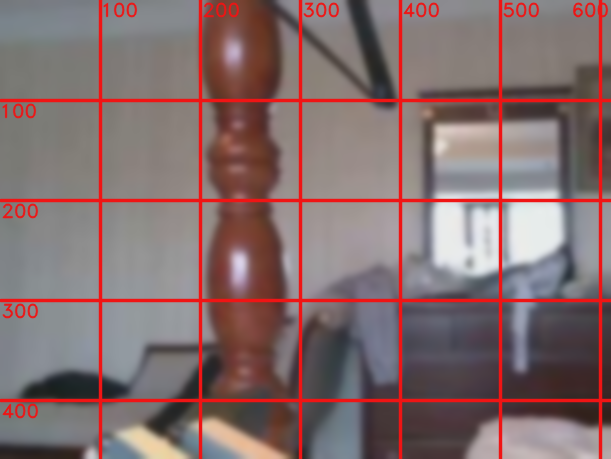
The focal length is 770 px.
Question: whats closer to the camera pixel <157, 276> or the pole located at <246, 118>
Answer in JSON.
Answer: {"answer": "pole located at <246, 118>"}

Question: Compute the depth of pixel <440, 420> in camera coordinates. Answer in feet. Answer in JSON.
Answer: {"answer_ft": 10.5}

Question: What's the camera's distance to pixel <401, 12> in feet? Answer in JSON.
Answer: {"answer_ft": 12.7}

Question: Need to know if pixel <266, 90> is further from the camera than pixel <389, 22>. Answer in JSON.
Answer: {"answer": false}

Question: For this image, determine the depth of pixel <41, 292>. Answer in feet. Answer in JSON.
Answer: {"answer_ft": 14.2}

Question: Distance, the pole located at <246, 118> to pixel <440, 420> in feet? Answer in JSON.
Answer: {"answer_ft": 8.8}

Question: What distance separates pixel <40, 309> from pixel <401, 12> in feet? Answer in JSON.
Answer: {"answer_ft": 8.1}

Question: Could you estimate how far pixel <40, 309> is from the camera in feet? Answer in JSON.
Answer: {"answer_ft": 14.1}

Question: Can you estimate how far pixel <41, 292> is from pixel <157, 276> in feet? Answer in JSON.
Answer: {"answer_ft": 2.2}

